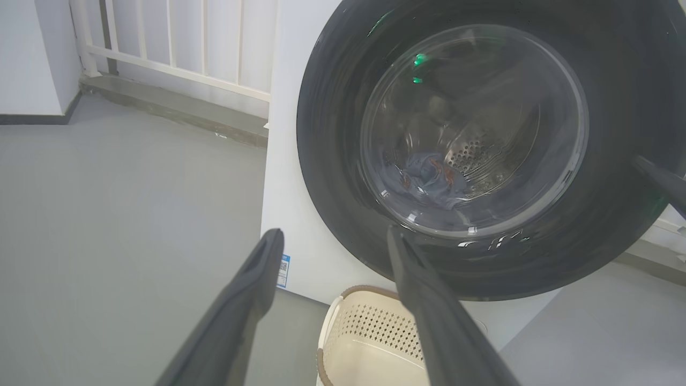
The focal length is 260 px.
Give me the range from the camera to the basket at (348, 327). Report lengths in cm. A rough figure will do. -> 59
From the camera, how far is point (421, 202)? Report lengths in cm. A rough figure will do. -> 51
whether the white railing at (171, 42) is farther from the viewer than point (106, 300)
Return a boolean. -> true
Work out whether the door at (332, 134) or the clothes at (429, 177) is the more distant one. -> clothes
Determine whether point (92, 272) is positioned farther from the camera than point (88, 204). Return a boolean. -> false
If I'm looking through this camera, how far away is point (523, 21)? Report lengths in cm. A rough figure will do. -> 30
